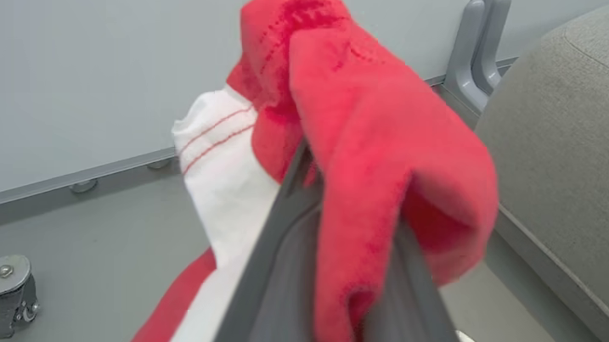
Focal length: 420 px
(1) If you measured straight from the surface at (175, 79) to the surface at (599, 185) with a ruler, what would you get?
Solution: approx 489 millimetres
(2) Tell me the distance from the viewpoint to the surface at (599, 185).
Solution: 389 millimetres.
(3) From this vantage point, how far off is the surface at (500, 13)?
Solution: 699 millimetres from the camera.
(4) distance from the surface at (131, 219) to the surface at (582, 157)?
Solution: I get 570 millimetres.
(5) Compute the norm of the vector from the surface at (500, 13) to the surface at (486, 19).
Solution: That's roughly 27 millimetres.
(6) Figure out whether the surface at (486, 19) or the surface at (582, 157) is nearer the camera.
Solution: It's the surface at (582, 157).
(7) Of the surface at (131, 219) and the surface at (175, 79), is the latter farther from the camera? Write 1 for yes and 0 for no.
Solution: 0
